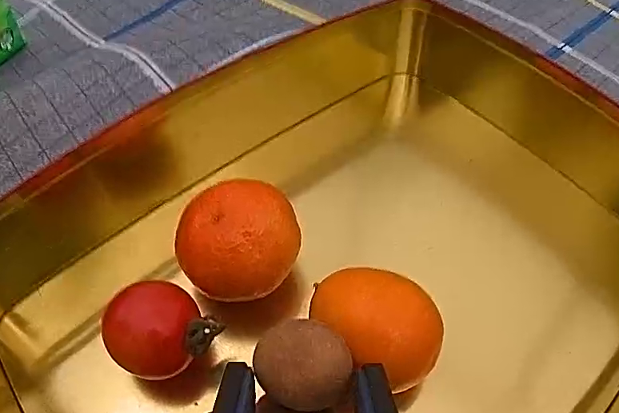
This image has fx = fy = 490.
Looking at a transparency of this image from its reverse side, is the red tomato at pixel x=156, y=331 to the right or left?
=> Right
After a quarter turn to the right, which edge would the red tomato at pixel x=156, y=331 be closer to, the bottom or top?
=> Top
